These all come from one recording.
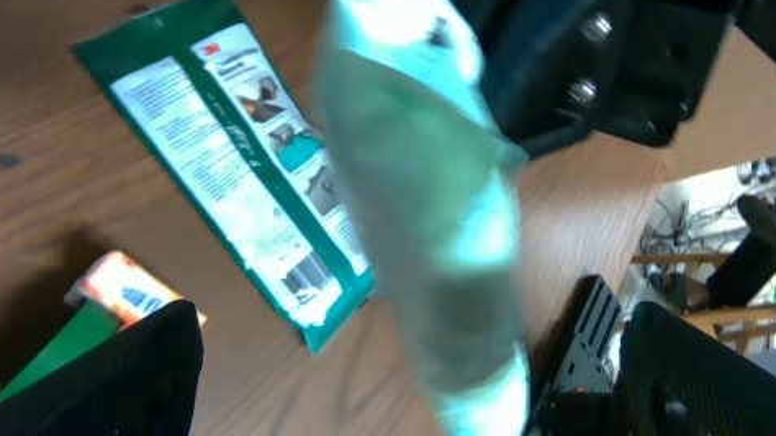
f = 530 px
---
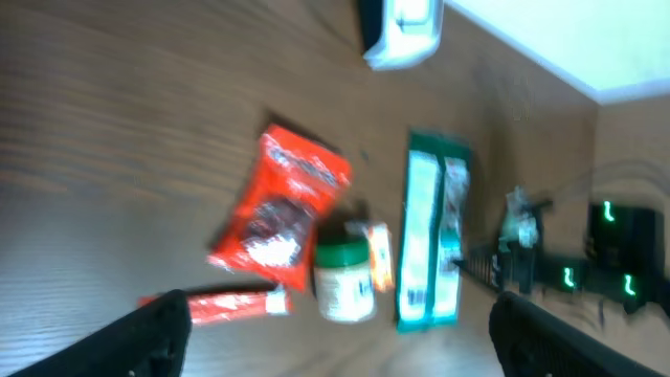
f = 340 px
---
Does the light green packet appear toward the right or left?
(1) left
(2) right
(2) right
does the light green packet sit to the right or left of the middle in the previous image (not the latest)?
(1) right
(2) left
(2) left
